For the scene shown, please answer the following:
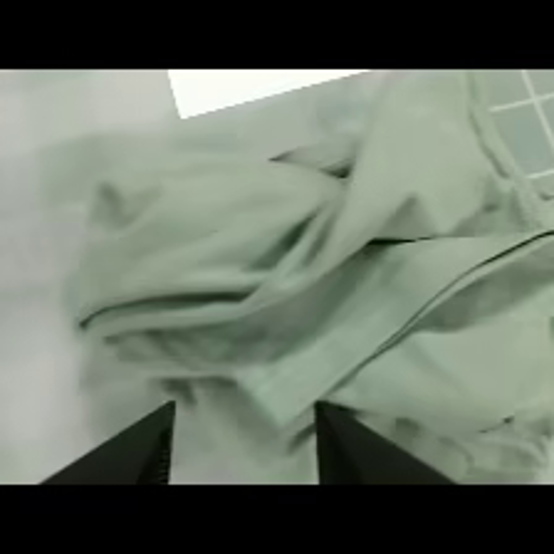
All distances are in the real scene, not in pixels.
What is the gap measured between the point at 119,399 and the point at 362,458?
18.9 cm

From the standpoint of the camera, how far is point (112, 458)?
143 millimetres

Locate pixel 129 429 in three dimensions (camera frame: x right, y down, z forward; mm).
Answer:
(-32, 36, 166)

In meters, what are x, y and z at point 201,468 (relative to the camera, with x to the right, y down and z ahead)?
(-0.020, 0.085, 0.298)

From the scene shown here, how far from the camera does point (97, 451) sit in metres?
0.15

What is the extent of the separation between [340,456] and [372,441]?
1.2cm

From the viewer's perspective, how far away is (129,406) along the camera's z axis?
1.013ft

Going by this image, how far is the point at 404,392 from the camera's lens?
0.833 ft

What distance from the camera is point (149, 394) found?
309mm

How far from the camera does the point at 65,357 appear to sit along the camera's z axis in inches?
12.29

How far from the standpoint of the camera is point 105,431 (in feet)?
1.00

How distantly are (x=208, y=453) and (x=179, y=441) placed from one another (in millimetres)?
17

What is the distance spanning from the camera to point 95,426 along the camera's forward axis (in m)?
0.31

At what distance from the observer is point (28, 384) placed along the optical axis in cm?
30.9

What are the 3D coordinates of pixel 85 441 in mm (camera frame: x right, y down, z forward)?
(-83, 72, 304)
